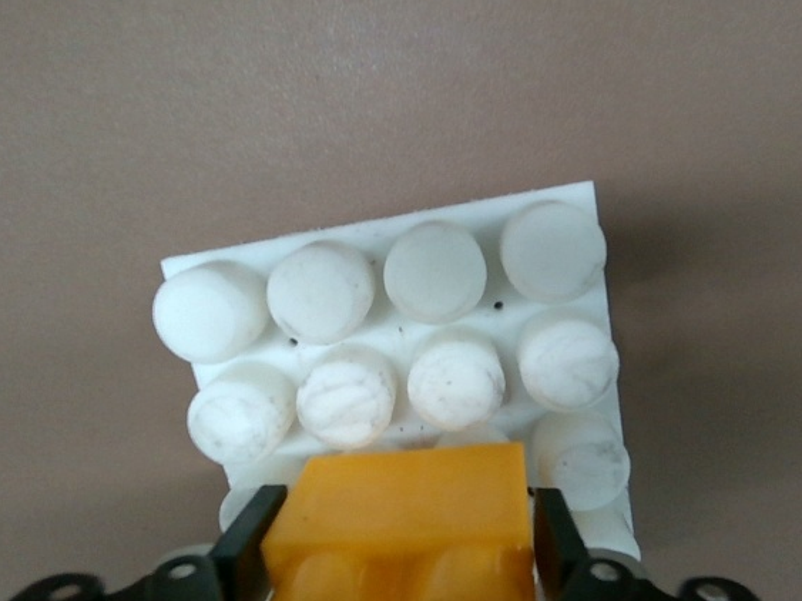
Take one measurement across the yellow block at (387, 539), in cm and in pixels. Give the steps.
Actual span ≈ 6.0 cm
Edge pixels: (264, 539), (533, 539)
Apparent span = 533 − 264 = 269 px
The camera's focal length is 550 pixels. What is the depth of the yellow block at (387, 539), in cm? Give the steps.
Depth = focal length × actual span ÷ apparent span = 550 × 6.0 ÷ 269 = 12.3 cm
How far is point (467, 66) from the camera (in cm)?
15.0
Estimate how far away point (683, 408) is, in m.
0.177
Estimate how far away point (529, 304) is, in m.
0.156
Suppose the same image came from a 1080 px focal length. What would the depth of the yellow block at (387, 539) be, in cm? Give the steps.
Depth = focal length × actual span ÷ apparent span = 1080 × 6.0 ÷ 269 = 24.1 cm
